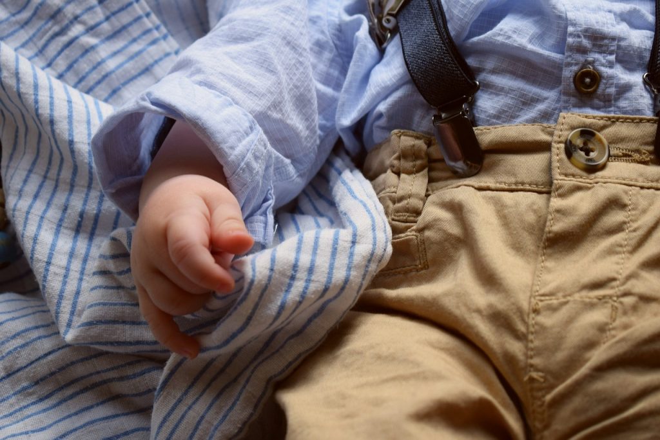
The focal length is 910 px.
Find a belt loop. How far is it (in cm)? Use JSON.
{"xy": [411, 179], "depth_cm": 31.4}
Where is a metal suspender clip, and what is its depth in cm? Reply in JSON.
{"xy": [459, 137], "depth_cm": 30.4}
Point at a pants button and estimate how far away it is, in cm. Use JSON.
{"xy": [586, 149], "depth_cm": 29.1}
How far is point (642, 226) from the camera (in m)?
0.278
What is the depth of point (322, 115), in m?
0.346
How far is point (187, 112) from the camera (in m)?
0.288
